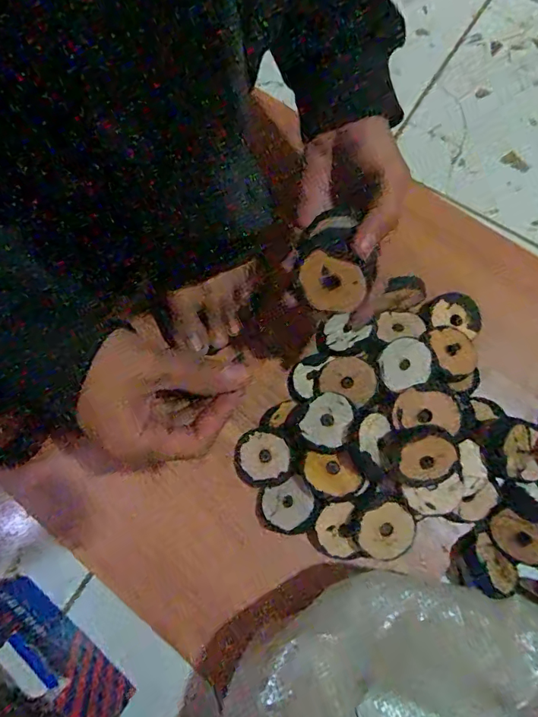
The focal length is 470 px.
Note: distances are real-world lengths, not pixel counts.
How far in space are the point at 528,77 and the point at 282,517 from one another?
552 mm

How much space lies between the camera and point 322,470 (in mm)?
378

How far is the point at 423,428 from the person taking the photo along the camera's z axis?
1.139ft

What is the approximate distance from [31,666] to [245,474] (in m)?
0.197

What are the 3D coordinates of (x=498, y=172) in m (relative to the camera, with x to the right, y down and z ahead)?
(0.243, -0.198, 0.496)

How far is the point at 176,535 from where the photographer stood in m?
0.414

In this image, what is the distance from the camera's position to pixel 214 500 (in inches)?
16.49

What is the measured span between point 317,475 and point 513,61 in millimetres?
524

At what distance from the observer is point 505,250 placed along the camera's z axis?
47.3 cm

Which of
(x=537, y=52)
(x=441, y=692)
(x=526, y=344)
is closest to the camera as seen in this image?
(x=441, y=692)

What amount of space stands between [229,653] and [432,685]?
160mm

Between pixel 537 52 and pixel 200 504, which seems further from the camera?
pixel 537 52

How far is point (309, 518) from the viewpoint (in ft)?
1.267

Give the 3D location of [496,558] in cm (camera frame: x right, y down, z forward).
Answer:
(18.7, 16.4, 38.4)

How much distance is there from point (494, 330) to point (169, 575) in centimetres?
38.1

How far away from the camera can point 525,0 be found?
56.0 centimetres

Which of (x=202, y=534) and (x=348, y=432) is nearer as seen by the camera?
(x=348, y=432)

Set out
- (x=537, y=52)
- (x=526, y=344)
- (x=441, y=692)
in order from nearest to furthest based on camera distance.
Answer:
(x=441, y=692) < (x=526, y=344) < (x=537, y=52)

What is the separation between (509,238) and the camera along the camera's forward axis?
0.480 metres

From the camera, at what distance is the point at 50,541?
0.433 meters

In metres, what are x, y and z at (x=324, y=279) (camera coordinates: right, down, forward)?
(0.037, -0.052, 0.306)

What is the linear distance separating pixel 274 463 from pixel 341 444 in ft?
0.197

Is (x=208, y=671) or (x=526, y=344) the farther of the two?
(x=526, y=344)
